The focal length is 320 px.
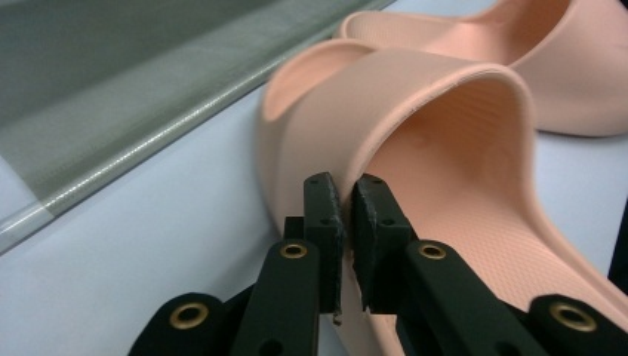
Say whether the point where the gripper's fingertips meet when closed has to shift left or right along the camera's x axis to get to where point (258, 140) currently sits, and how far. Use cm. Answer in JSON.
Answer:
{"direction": "left", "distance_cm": 4.5}

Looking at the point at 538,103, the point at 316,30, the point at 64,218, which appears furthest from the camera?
the point at 316,30

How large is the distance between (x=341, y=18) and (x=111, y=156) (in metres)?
0.23

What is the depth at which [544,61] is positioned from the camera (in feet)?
0.67

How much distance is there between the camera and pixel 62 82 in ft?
0.73

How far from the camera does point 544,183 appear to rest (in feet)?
0.70

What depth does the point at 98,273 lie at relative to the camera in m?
0.15

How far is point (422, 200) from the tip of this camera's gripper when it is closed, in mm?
93

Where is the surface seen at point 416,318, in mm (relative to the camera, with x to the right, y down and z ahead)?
(22, 30, 68)

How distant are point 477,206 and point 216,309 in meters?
0.16

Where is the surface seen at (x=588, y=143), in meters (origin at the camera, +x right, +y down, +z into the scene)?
(0.206, -0.026, 0.240)

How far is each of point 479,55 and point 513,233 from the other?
0.16 metres

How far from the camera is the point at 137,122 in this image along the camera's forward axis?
20.8 cm

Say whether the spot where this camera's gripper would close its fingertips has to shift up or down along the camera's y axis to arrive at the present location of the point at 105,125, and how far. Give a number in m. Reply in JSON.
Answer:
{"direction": "up", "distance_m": 0.041}

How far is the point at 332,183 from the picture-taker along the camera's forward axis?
0.10 meters

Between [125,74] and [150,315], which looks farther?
[125,74]

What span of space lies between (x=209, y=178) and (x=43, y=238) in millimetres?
86

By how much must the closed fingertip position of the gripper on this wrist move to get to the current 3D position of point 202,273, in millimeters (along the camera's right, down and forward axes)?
(-65, 40, 46)

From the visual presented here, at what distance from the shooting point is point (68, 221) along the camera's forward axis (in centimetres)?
16.8

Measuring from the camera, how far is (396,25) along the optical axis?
0.824ft

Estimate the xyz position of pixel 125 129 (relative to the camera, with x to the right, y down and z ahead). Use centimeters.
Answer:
(-12.1, -3.1, 20.4)

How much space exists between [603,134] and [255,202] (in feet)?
0.83

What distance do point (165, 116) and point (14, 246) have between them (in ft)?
0.35

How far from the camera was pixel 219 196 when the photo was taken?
18.5cm

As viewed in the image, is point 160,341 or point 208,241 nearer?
point 160,341

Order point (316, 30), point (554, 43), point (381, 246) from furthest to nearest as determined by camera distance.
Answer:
point (316, 30)
point (554, 43)
point (381, 246)
